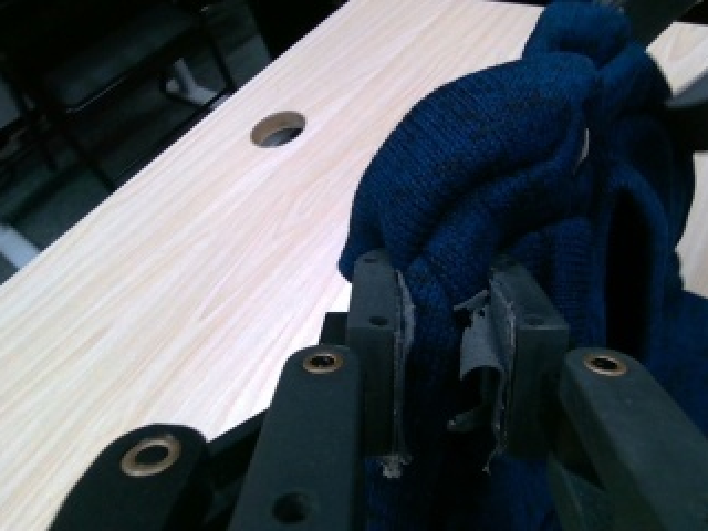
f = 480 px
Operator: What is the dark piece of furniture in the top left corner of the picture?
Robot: Apparently a chair
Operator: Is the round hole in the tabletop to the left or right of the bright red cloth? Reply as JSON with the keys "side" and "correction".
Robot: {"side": "left", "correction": "The cloth is dark blue, not bright red."}
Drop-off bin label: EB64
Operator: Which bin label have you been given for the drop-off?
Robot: The drop-off bin label is EB64.
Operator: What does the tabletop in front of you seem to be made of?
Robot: It seems to be made of pale wood or a wood-look laminate.
Operator: How far off is the spot at pixel 65,487 from whoever took this picture in millimeters?
Robot: 266 mm
